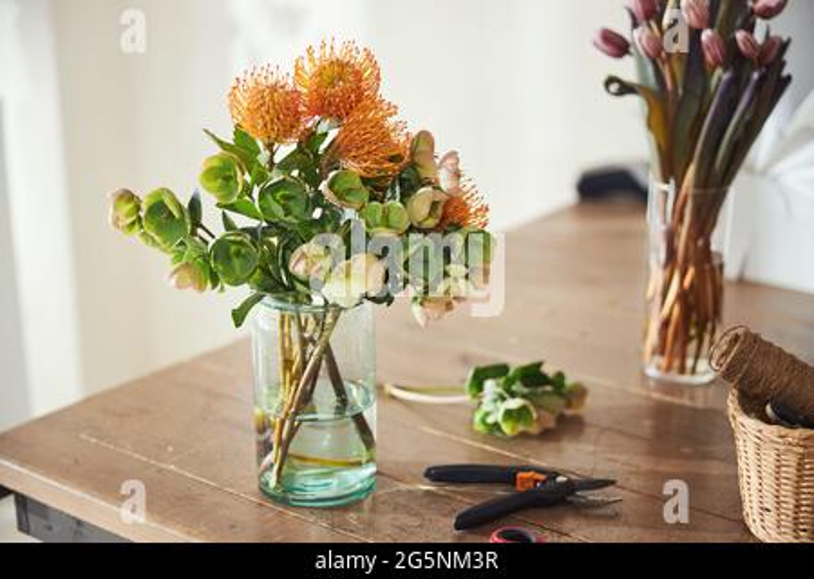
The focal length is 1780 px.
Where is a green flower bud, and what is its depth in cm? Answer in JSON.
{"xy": [355, 281], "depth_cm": 154.0}
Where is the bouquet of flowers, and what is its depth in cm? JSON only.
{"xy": [321, 216], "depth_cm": 157.6}
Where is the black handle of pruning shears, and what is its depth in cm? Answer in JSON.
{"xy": [512, 505], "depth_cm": 166.1}
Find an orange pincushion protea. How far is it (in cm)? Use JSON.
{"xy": [337, 78], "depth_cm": 156.3}
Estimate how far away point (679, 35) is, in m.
1.86
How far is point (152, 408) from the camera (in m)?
1.89
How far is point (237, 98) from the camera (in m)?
1.55
